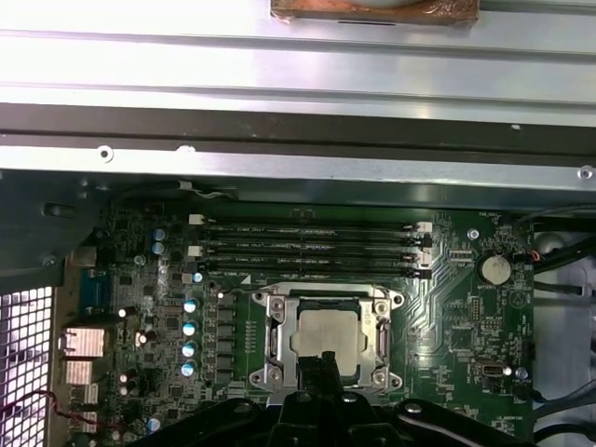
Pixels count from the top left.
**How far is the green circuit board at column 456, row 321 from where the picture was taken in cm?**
It's roughly 25.2 centimetres from the lens.

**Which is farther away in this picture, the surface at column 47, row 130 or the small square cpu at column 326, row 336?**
It would be the small square cpu at column 326, row 336.

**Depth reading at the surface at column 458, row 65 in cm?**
Estimated at 28.3 centimetres.

